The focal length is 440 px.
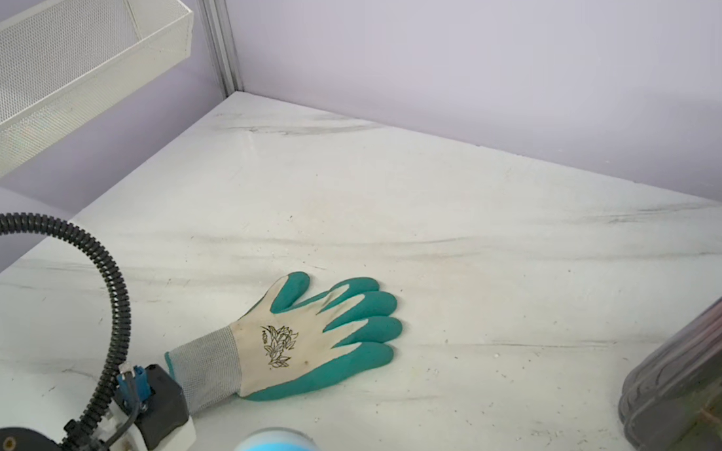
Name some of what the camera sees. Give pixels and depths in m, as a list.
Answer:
- marble table [503, 278]: 0.468 m
- green-and-white glove [292, 340]: 0.406 m

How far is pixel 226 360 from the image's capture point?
391 millimetres

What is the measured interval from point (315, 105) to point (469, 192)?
329mm

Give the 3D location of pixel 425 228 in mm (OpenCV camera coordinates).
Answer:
(67, 6, 525)

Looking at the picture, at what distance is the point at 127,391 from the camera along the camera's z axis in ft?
0.675

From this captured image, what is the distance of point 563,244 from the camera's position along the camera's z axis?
1.633 ft

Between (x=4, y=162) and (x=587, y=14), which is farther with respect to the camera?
(x=587, y=14)

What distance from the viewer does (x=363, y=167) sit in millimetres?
615

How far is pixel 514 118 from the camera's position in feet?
2.007

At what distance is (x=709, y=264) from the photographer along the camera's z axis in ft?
1.548

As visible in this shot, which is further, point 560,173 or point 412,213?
point 560,173

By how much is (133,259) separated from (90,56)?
0.897 feet

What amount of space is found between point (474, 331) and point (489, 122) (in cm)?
30.3

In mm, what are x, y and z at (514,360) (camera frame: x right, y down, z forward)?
(127, 111, 401)

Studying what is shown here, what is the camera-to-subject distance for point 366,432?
353 millimetres

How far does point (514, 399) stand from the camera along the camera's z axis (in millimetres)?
375

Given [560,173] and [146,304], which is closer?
[146,304]

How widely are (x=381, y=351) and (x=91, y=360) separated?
11.77 inches
